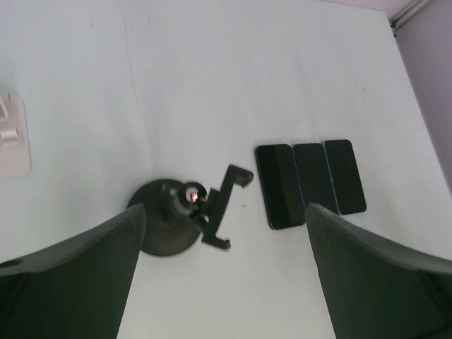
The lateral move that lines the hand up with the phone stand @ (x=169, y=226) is 8.1 cm left.
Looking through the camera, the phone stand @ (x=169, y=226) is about 39.1 cm away.
